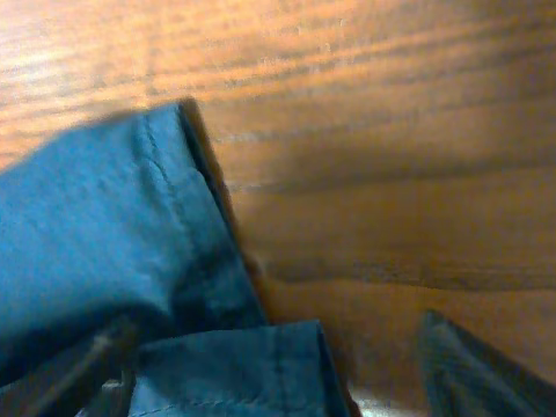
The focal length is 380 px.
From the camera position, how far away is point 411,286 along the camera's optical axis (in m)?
0.100

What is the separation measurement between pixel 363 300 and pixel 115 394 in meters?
0.068

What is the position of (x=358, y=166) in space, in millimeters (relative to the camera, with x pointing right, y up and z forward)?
(23, 12, 106)

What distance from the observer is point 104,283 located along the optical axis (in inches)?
5.13

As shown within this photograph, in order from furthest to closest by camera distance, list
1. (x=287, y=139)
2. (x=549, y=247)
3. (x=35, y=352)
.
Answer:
1. (x=35, y=352)
2. (x=287, y=139)
3. (x=549, y=247)

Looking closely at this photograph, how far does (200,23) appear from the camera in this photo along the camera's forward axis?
0.125m

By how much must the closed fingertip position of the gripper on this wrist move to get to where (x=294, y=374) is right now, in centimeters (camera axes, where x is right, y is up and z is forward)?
(0.6, -1.3, 1.2)

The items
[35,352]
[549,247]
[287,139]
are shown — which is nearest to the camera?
[549,247]

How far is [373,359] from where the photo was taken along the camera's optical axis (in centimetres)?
10.2

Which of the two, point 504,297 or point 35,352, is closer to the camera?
point 504,297

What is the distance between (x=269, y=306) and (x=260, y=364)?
0.017m

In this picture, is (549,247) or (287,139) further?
(287,139)

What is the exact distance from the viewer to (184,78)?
0.412 ft

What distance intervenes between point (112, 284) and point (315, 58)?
0.100 m

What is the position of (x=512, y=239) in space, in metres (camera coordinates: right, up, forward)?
(0.059, -0.008, 0.094)

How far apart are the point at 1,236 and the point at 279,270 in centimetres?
11.4

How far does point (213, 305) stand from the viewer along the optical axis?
11.7 centimetres

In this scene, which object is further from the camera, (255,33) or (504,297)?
(255,33)

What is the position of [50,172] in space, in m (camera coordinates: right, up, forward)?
(-0.085, 0.014, 0.138)

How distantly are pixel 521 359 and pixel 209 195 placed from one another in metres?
0.095

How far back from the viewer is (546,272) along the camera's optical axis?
9.1cm

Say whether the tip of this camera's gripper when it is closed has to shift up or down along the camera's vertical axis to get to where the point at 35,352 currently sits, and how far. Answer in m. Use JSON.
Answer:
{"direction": "down", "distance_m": 0.020}

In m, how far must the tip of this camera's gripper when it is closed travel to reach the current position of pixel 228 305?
0.025

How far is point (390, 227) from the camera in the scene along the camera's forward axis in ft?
0.337

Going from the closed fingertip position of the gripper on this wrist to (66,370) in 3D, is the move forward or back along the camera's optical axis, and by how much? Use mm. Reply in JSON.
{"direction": "back", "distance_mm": 19}

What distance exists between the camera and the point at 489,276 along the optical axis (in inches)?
3.73

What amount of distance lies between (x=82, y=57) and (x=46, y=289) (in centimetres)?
8.8
